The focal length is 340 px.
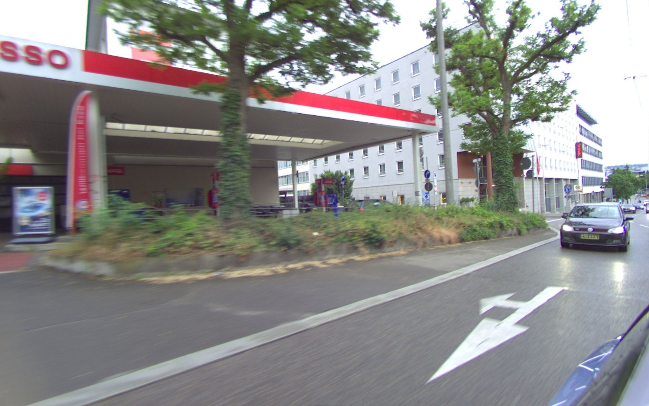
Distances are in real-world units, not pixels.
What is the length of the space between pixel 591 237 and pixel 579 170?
68.9 m

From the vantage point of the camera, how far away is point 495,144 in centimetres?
1648

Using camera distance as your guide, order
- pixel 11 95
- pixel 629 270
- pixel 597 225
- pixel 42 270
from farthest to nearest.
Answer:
pixel 11 95 → pixel 597 225 → pixel 629 270 → pixel 42 270

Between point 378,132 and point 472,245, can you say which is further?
point 378,132

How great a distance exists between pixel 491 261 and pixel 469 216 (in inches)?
194

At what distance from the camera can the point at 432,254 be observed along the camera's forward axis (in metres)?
9.22

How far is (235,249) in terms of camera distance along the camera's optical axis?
21.5ft

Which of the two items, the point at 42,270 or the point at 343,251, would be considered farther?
the point at 343,251

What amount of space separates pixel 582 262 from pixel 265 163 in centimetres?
2494

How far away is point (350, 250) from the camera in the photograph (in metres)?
8.67

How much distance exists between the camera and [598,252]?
9.70m

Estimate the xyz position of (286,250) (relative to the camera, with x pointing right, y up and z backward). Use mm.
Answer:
(-745, -1097, -7484)

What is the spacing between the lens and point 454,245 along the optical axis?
1091 cm

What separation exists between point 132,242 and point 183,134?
1496 centimetres

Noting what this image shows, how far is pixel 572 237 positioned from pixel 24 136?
24146mm

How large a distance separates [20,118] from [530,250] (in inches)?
783

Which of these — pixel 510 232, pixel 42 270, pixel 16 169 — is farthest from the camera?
pixel 16 169

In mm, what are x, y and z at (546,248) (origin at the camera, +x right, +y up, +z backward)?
(6987, -1476, -10357)

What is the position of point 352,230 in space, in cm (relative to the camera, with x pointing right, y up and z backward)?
(83, -78, -874)

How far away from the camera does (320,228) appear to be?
29.2ft

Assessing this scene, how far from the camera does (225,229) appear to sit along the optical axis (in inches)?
288

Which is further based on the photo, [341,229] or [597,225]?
[597,225]

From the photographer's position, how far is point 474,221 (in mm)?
12255
